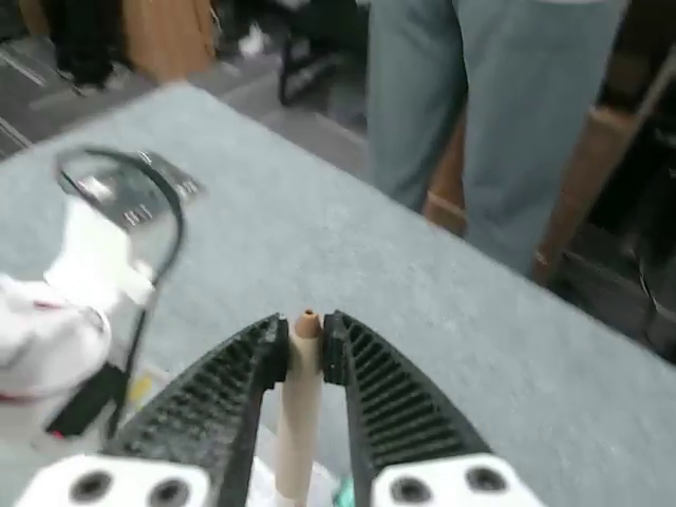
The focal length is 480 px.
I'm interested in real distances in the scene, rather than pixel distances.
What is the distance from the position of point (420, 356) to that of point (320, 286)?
0.123 m

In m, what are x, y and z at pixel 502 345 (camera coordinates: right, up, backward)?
(0.166, -0.095, -0.467)

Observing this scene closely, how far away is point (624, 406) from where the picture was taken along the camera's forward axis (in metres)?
0.435

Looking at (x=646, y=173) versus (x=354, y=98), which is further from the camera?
(x=354, y=98)

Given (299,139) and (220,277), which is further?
(299,139)

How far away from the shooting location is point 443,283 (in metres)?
0.511

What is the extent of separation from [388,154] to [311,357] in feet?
2.412

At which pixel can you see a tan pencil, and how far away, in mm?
(300, 412), 147 mm

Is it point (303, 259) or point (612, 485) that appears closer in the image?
point (612, 485)

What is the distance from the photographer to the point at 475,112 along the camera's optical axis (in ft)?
2.199

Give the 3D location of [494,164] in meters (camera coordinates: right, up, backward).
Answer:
(0.236, 0.120, -0.693)

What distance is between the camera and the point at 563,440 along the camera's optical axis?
0.411 meters

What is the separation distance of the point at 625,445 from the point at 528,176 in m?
0.387

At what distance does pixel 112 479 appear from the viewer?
0.237ft

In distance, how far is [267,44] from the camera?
2.266 m

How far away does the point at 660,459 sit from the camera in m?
0.405

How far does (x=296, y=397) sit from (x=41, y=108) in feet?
7.116

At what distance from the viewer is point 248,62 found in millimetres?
2151
